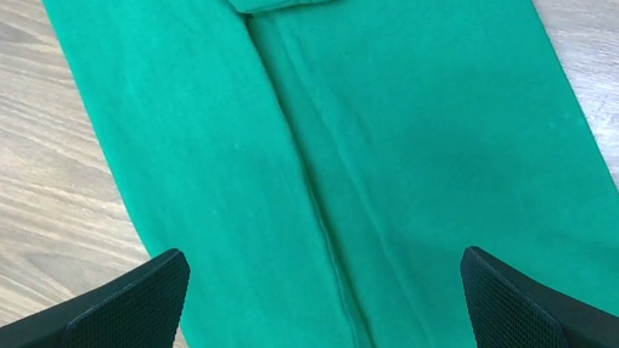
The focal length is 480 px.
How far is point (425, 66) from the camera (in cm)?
22.7
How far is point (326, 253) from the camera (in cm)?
25.4
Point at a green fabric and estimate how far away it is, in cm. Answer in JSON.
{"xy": [321, 147], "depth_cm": 24.8}
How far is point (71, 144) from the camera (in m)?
0.300
